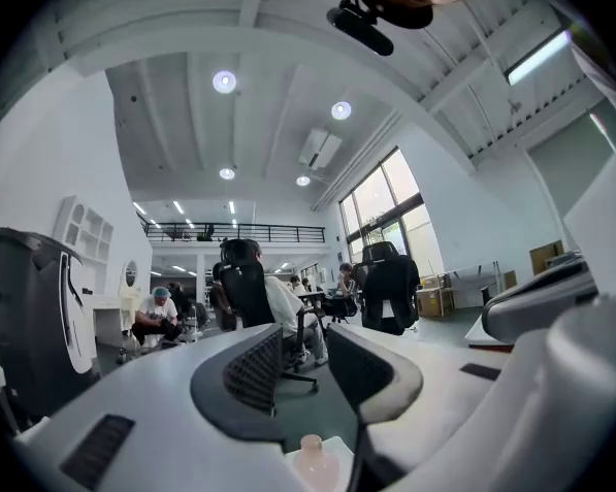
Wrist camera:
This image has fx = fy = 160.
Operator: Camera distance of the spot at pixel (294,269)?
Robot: 8.64 m
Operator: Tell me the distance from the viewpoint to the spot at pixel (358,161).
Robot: 4.90 m
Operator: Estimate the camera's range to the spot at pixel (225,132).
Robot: 4.42 m
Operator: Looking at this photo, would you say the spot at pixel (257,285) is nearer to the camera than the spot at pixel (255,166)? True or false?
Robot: true
